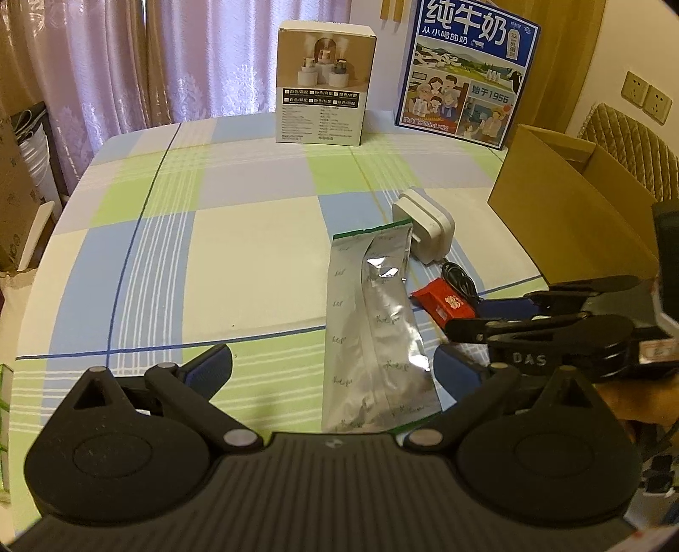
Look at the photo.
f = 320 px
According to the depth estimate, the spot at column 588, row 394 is 6.4 cm from the camera.
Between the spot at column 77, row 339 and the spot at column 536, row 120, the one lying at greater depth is the spot at column 536, row 120.
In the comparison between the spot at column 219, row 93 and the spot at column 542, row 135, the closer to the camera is the spot at column 542, row 135.
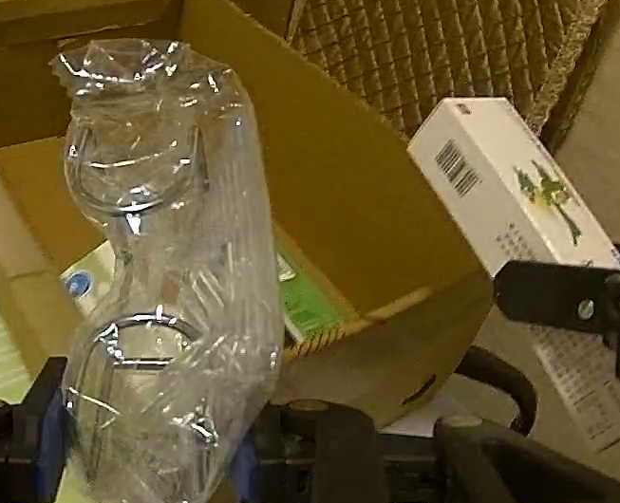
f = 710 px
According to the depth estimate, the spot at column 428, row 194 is 39.2 cm from the camera.
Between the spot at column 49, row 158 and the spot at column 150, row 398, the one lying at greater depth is the spot at column 49, row 158.
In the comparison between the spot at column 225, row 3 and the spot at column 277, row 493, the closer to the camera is the spot at column 277, row 493.
